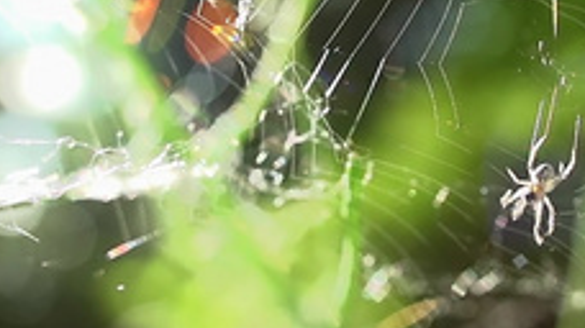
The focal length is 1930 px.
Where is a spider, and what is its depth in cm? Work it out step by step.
Location: (540, 185)
Opposite edges: (532, 231), (581, 116)
Apparent size = sqrt((581 - 532)^2 + (231 - 116)^2) = 125 px
True size ≈ 1.7 cm
Distance from the camera = focal length * true size / apparent size = 1930 * 1.7 / 125 = 26.2 cm
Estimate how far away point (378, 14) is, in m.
0.305
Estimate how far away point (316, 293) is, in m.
0.303
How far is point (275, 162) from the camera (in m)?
0.270
